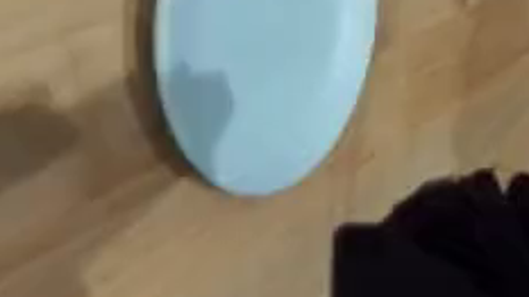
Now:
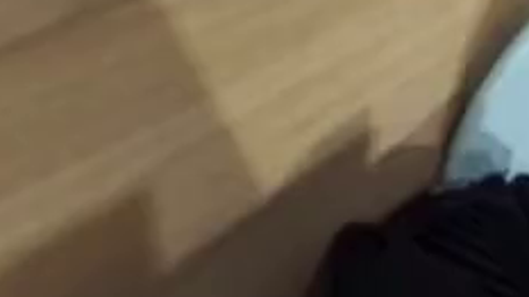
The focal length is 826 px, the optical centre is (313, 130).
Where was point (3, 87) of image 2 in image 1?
out of view
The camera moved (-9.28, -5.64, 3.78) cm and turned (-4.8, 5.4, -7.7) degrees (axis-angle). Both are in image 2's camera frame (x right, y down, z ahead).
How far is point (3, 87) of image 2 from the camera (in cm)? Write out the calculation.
In image 1: out of view, so can't triangulate
Depth by eye ~ 7.7 cm
